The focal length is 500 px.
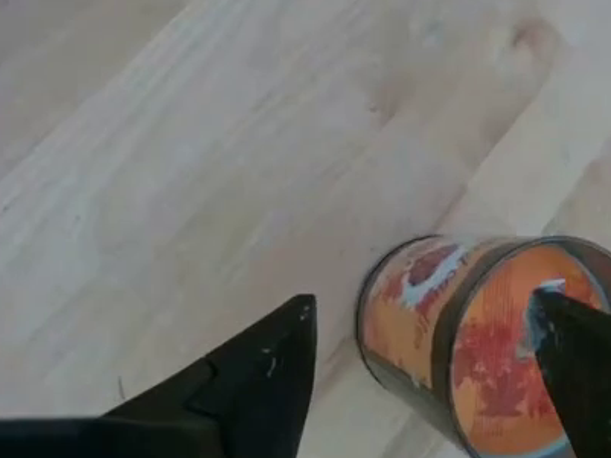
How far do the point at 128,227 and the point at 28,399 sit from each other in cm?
7.2

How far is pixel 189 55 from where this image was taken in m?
0.209

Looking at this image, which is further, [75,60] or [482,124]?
[482,124]

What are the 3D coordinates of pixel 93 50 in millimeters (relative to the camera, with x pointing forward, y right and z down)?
(203, -81, -70)

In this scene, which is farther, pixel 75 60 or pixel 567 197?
pixel 567 197

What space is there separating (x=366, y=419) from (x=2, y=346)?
14.5 centimetres

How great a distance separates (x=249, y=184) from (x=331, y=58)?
6.8 centimetres

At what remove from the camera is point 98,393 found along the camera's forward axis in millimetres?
201

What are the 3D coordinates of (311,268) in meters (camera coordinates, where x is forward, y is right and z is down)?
(0.217, 0.003, 0.017)

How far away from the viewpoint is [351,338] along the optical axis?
22.0 cm

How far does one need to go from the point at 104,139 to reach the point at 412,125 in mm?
130

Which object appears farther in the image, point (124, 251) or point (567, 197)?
point (567, 197)

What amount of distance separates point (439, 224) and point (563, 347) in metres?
0.146

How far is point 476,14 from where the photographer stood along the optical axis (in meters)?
0.234

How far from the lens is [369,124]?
0.731 ft

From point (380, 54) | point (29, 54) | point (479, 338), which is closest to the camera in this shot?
point (479, 338)

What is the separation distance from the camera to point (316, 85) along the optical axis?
219 millimetres

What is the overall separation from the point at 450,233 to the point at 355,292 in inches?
2.12

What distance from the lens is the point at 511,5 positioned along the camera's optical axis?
9.36 inches

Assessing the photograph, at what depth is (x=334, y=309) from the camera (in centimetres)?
21.8

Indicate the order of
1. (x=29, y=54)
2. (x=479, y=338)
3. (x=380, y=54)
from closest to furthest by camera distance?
(x=479, y=338) < (x=29, y=54) < (x=380, y=54)

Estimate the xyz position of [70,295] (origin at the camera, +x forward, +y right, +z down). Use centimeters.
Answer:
(20.0, -8.8, 2.5)

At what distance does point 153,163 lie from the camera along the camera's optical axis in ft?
0.676
